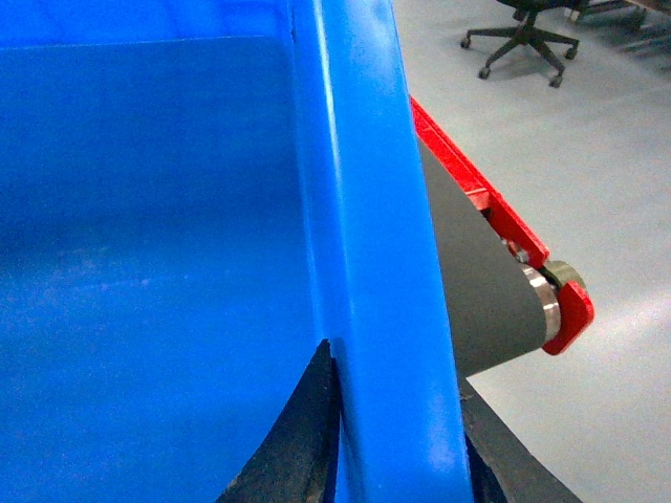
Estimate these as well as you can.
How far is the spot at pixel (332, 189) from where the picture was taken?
0.072 meters
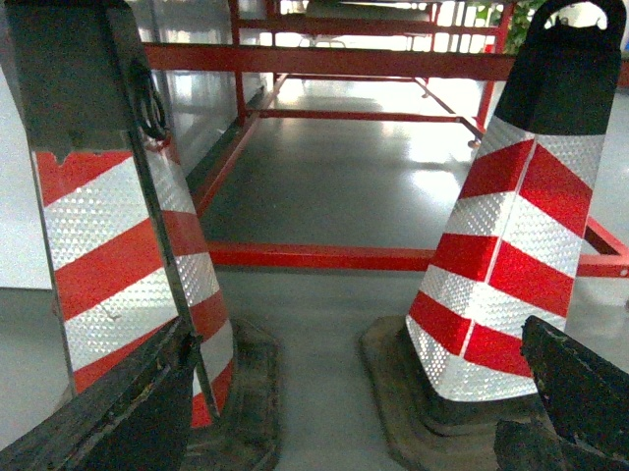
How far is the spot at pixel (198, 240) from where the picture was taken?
0.544 meters
